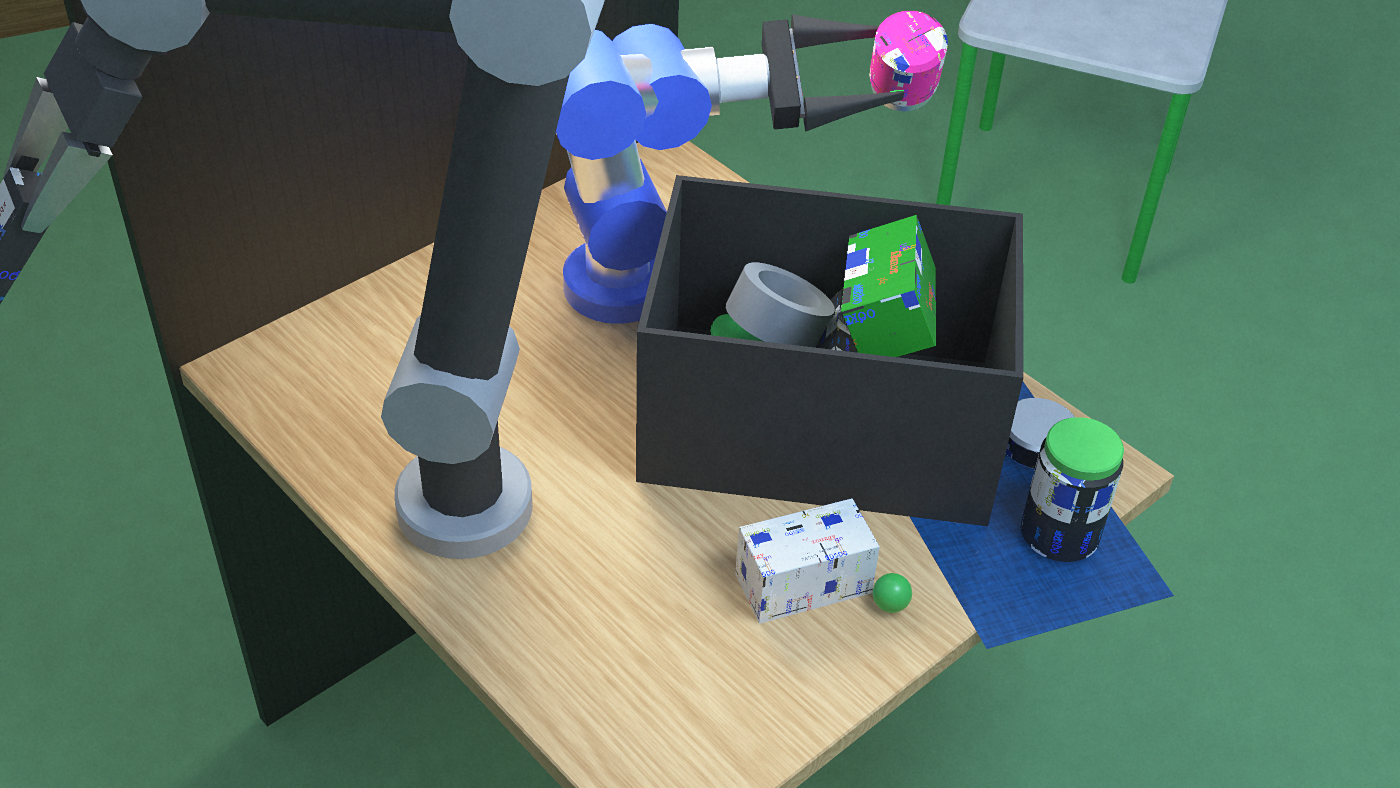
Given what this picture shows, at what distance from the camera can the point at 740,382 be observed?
1.64 metres

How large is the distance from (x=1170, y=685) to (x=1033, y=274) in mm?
960

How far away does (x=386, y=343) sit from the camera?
190.5cm

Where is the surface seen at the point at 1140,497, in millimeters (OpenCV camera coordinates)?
(479, 113, 1769)

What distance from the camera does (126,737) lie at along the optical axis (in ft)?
7.68

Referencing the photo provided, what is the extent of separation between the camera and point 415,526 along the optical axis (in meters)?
1.66

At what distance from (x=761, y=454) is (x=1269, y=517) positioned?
1.35 metres

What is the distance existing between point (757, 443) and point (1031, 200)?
70.42 inches

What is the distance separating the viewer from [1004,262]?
5.912 feet

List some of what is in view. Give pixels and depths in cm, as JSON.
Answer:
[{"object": "ball", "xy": [892, 592], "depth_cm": 161.9}]

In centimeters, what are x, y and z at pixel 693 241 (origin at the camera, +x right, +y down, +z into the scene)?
(-0.7, -17.3, 184.3)

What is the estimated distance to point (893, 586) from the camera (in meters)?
1.62

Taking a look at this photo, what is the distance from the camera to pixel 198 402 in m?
1.92

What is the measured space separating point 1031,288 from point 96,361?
172.7 centimetres

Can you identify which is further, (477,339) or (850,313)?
(850,313)

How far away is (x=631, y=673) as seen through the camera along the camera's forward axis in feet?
5.19

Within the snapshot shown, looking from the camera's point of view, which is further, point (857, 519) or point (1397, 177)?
point (1397, 177)

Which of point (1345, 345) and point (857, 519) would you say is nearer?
point (857, 519)
